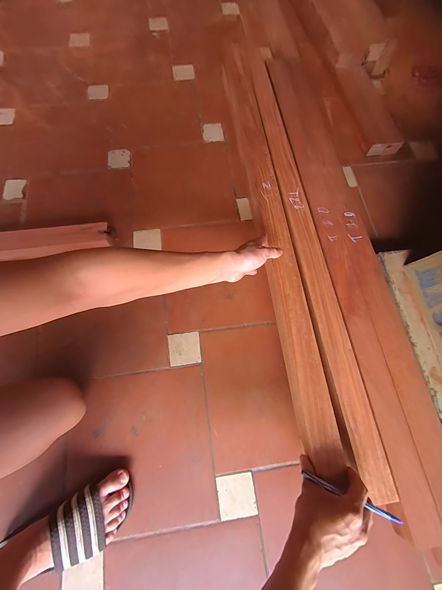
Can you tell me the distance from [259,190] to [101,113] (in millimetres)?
648

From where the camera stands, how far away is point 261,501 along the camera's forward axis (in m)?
0.525

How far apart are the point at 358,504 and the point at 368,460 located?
9.6 cm

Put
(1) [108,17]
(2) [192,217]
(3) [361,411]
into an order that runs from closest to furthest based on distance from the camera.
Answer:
(3) [361,411] → (2) [192,217] → (1) [108,17]

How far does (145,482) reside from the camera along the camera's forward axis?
493 millimetres

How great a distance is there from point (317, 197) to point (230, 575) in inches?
31.93

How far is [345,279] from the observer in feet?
1.728

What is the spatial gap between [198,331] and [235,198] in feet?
1.345

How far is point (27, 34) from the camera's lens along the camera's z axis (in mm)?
904

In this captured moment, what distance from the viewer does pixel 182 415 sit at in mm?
535

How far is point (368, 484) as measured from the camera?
406mm

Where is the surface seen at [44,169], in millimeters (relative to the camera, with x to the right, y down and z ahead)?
(-532, -378, 730)

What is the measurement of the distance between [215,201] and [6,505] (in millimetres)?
838

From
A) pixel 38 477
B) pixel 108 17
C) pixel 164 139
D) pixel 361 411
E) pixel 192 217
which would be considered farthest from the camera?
pixel 108 17

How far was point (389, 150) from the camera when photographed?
756 mm

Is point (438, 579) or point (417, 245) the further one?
point (417, 245)

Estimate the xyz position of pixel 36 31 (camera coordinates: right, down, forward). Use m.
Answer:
(-0.701, -0.997, 0.916)

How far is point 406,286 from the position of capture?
1.875ft

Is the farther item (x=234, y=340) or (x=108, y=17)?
(x=108, y=17)

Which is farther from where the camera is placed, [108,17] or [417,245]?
[108,17]

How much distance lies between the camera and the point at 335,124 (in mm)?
825

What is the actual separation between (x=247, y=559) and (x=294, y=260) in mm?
594

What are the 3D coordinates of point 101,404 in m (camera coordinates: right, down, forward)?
(-0.266, 0.245, 0.539)
